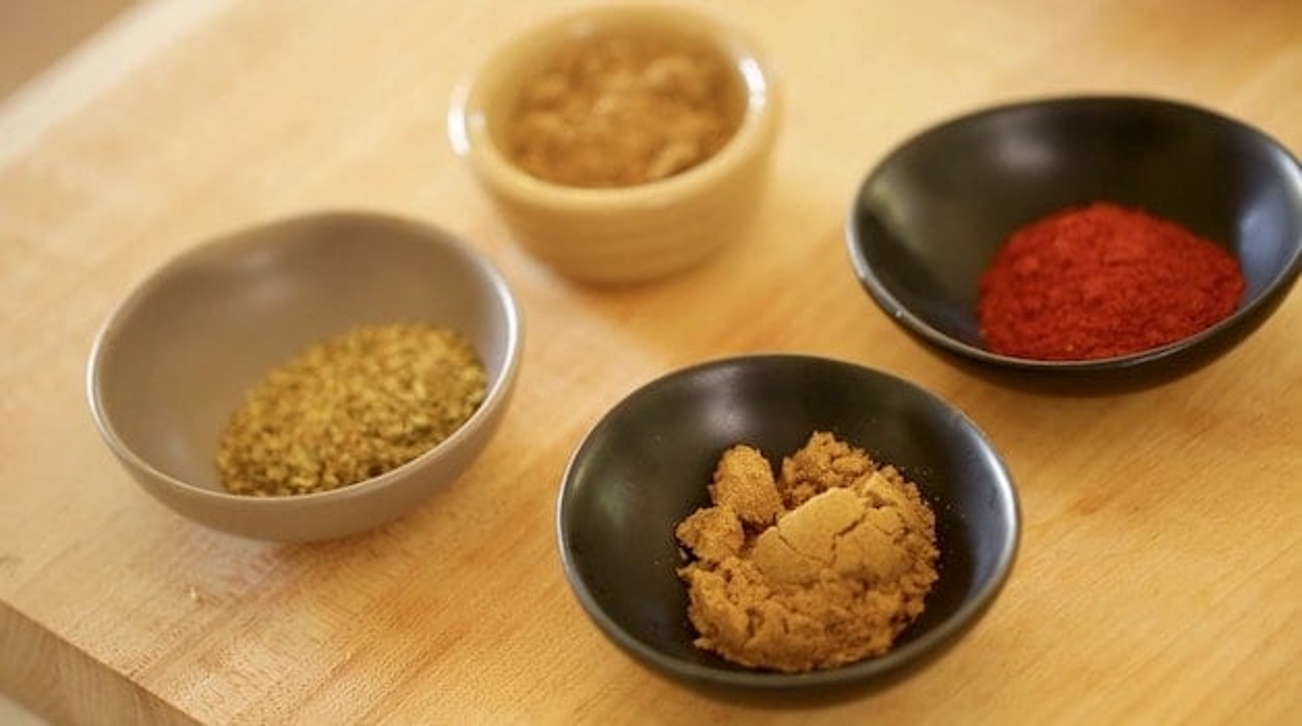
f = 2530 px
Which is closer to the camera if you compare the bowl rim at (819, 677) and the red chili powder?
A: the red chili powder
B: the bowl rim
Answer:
B
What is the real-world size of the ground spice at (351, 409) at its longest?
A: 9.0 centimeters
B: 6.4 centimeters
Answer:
B
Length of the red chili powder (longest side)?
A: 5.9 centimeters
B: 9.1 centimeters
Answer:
A
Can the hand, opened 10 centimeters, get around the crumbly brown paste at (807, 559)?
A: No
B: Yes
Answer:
B
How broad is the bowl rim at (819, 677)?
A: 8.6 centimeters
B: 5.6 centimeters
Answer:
A
